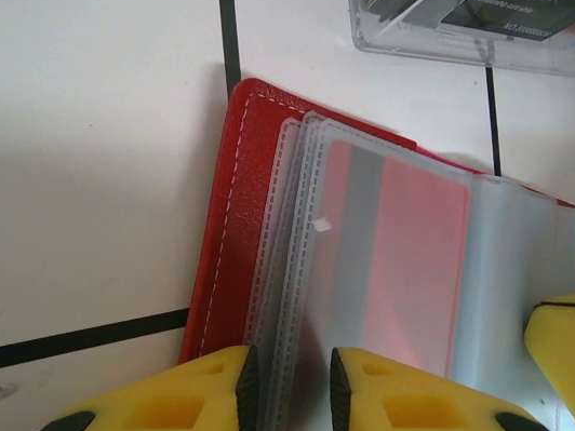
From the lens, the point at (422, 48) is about 13.2 cm away.
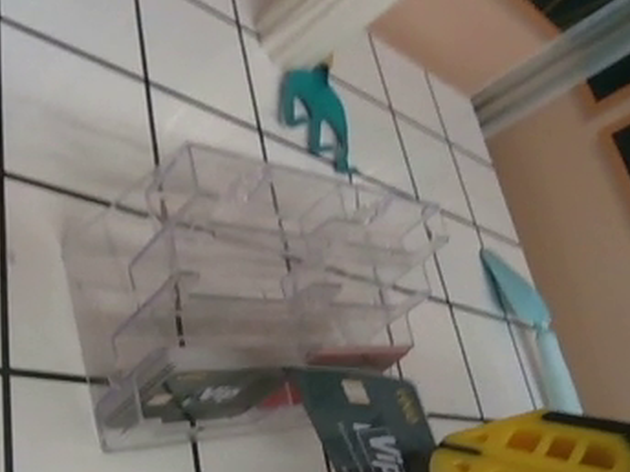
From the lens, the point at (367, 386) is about 25.4 cm away.
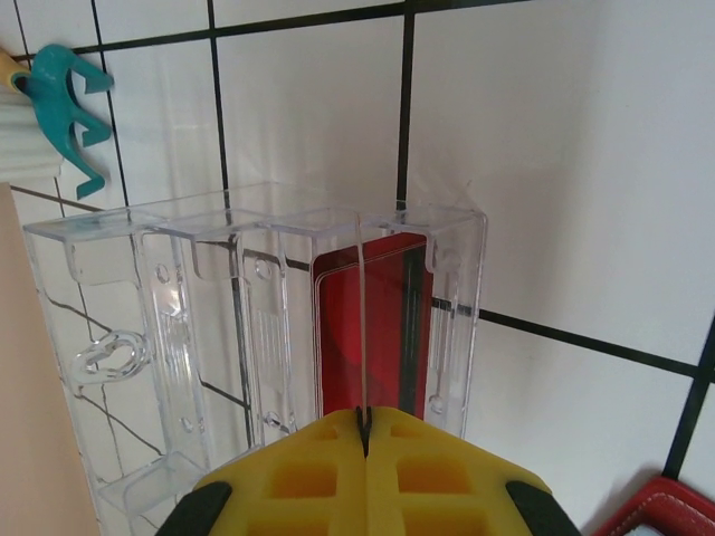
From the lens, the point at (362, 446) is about 7.4 cm away.
